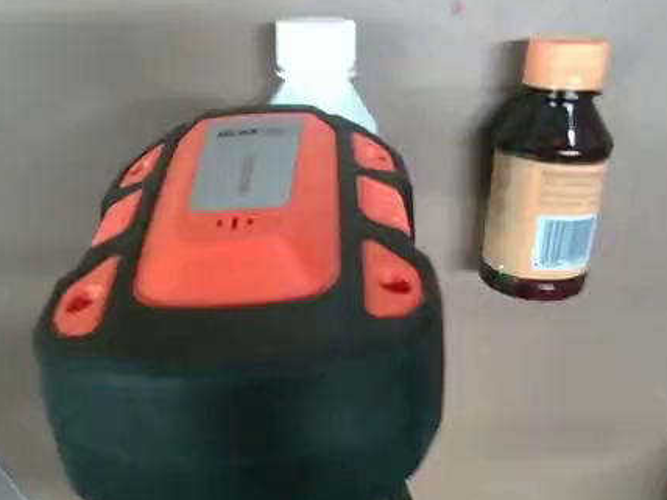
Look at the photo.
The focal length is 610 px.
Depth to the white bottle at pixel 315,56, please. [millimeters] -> Around 209 millimeters.
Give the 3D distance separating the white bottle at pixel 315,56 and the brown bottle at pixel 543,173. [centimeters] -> Around 9.4 centimeters.
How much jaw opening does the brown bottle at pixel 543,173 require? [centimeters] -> Around 4.1 centimeters.
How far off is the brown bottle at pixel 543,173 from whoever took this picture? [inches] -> Around 8.8 inches.
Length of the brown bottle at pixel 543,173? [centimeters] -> Around 9.7 centimeters.
